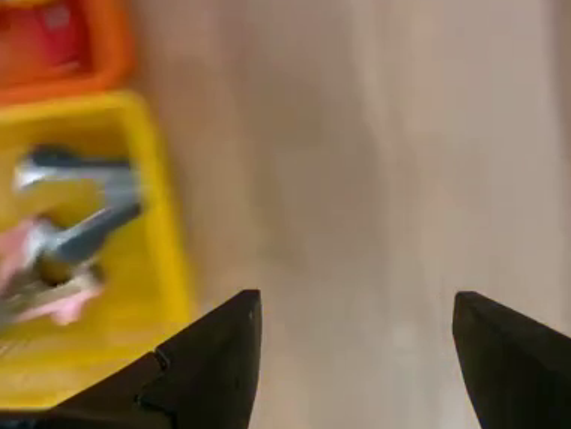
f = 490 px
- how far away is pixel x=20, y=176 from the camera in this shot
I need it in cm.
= 20.3
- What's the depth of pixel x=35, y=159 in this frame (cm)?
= 20.2
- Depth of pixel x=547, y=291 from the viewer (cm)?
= 21.8
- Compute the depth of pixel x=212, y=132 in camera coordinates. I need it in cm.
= 21.9
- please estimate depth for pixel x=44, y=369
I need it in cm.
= 21.8
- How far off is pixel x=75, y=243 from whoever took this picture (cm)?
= 20.2
